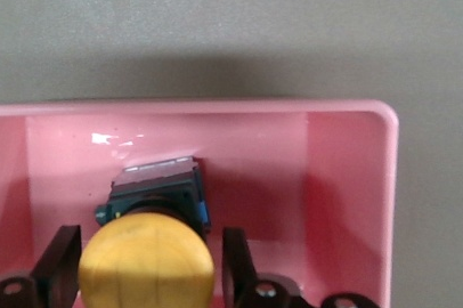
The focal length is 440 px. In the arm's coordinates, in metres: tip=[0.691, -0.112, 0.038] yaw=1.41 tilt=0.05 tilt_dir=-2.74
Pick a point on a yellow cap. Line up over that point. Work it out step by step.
Yellow cap: at (146, 267)
Spot straight below the gripper: (153, 252)
Error right in the picture ≈ 0.002 m
Error up in the picture ≈ 0.014 m (measured in the arm's xy plane; from this camera angle, the point appears below the landing spot)
Picture right, in the arm's axes = (cos(yaw), sin(yaw)) = (cos(1.41), sin(1.41)) = (0.160, 0.987)
Picture up, in the arm's axes = (-sin(yaw), cos(yaw)) = (-0.987, 0.160)
Move = error right * picture right + error up * picture up = 0.002 * (0.160, 0.987) + 0.014 * (-0.987, 0.160) = (-0.013, 0.004) m
Goal = tip + move = (0.691, -0.112) + (-0.013, 0.004) = (0.678, -0.108) m
Length of the move = sqrt((-0.013)^2 + 0.004^2) = 0.014 m
Lined up already (within 0.02 m)? 0.014 < 0.02, so yes
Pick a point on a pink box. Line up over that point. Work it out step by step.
Pink box: at (300, 170)
Spot straight below the gripper: (153, 252)
Error right in the picture ≈ 0.062 m
Error up in the picture ≈ 0.021 m
Picture right, in the arm's axes = (cos(yaw), sin(yaw)) = (cos(1.41), sin(1.41)) = (0.160, 0.987)
Picture up, in the arm's axes = (-sin(yaw), cos(yaw)) = (-0.987, 0.160)
Move = error right * picture right + error up * picture up = 0.062 * (0.160, 0.987) + 0.021 * (-0.987, 0.160) = (-0.011, 0.065) m
Goal = tip + move = (0.691, -0.112) + (-0.011, 0.065) = (0.680, -0.047) m
Length of the move = sqrt((-0.011)^2 + 0.065^2) = 0.066 m
Lined up already (within 0.02 m)? 0.066 >= 0.02, so no
